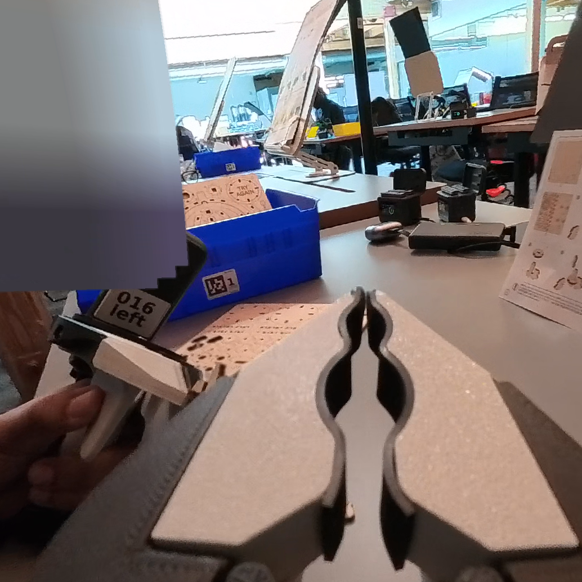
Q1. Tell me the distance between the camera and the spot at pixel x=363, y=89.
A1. 5.6ft.

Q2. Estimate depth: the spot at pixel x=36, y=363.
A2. About 6.3ft.

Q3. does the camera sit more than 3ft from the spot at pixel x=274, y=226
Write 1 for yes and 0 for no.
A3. 0

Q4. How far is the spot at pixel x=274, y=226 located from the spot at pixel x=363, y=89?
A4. Just about 4.4ft.

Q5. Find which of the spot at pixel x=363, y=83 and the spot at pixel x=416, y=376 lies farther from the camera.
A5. That's the spot at pixel x=363, y=83.

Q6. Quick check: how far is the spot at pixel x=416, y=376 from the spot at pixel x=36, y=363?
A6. Best guess: 6.9ft.

